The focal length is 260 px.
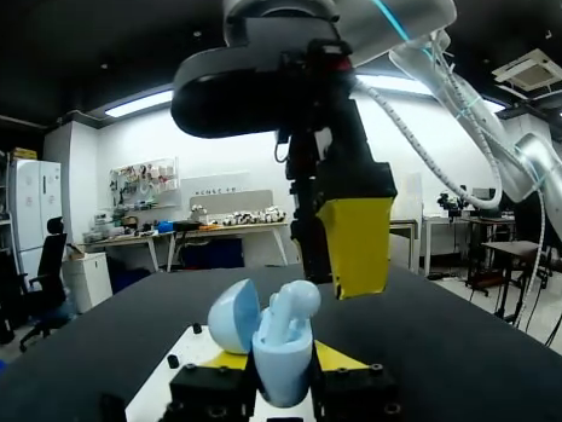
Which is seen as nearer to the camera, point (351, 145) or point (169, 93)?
point (351, 145)

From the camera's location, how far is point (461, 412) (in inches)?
4.34

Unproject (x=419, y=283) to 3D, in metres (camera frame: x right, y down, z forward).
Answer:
(0.276, 0.136, 0.436)

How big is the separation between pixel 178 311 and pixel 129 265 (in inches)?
127.49

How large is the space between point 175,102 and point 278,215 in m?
2.642

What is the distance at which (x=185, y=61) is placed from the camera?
0.130 metres

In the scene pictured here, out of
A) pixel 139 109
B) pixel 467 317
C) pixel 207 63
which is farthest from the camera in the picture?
pixel 139 109

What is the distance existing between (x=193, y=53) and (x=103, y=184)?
2269mm

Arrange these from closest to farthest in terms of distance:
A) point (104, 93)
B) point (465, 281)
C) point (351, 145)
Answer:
point (351, 145)
point (465, 281)
point (104, 93)

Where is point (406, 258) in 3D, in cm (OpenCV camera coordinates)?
(147.1, 51.5, 269.0)

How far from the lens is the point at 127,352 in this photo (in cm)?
24.3

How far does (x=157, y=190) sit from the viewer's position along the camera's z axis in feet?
10.259

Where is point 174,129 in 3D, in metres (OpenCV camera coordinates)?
(-1.446, -1.151, 3.179)

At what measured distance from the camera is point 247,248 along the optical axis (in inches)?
121.35

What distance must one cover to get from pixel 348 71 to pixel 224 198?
307.4 centimetres

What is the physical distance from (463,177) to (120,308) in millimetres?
4009

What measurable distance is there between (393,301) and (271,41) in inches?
15.43

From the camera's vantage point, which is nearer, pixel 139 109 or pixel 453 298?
pixel 453 298

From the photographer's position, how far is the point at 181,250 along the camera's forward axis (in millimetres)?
2734

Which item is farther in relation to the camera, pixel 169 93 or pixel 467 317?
pixel 169 93

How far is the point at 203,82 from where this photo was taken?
0.122 meters

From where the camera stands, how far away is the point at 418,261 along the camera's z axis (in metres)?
2.558

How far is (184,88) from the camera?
0.411 feet
